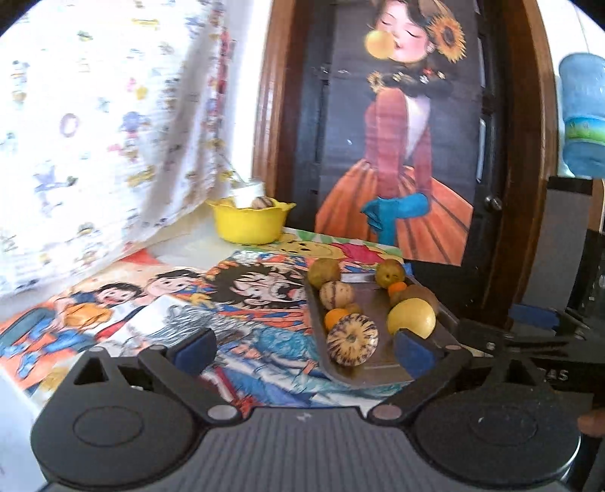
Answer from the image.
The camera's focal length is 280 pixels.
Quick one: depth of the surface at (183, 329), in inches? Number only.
11.8
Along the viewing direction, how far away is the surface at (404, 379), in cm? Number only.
23.8
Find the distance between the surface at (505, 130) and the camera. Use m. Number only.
0.813
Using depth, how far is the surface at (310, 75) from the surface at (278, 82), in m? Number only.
0.258
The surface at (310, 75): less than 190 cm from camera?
Yep.
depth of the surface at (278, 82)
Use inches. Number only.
27.8
